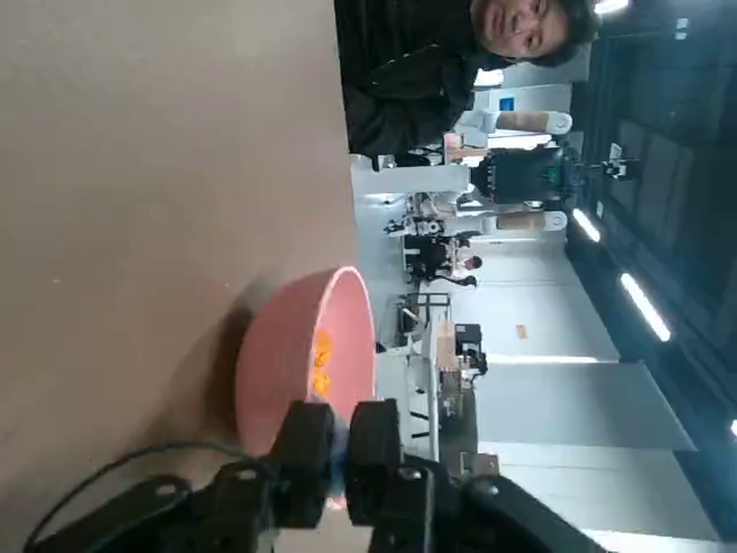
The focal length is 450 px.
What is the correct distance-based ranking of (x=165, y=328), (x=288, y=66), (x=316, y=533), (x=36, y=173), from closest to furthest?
(x=36, y=173), (x=165, y=328), (x=288, y=66), (x=316, y=533)

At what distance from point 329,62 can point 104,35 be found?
0.308 metres

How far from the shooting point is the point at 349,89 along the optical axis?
970 mm

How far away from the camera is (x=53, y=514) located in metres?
0.135

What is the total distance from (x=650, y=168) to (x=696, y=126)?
1.018m

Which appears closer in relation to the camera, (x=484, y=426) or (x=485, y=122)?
(x=485, y=122)

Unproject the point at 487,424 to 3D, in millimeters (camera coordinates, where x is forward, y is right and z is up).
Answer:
(5756, 1497, -1857)

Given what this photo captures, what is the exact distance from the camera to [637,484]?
4892 mm

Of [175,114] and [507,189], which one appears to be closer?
[175,114]

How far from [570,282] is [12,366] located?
841.2cm

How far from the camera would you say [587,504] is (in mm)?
4794

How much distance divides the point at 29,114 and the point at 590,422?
21.119 ft

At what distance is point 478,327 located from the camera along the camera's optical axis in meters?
2.616

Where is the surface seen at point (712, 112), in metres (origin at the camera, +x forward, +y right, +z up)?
(4.735, 3.645, 1.811)

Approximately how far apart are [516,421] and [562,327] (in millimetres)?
1979

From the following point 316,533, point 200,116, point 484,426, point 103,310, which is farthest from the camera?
point 484,426

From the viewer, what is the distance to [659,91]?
5855 millimetres

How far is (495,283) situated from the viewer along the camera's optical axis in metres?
7.929

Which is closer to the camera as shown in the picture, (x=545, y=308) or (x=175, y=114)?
(x=175, y=114)

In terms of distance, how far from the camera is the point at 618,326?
6.694m

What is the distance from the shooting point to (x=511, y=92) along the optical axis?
8.241 meters

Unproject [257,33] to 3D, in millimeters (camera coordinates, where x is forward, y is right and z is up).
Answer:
(274, -71, 153)

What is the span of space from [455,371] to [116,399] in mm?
2498
